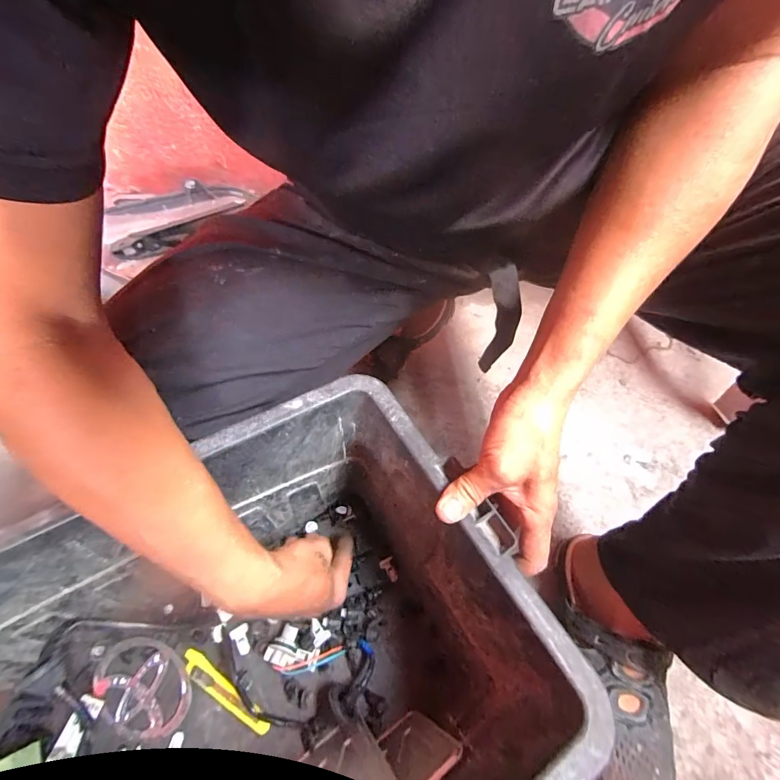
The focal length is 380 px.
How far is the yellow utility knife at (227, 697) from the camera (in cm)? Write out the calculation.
Opposite edges: (184, 653), (263, 735)
Actual span parallel to the image plane ≈ 11.8 cm
Apparent span = √((263 − 184)² + (735 − 653)²) = 114 px
Depth = focal length × actual span / apparent span = 380 × 11.8 / 114 = 39.3 cm
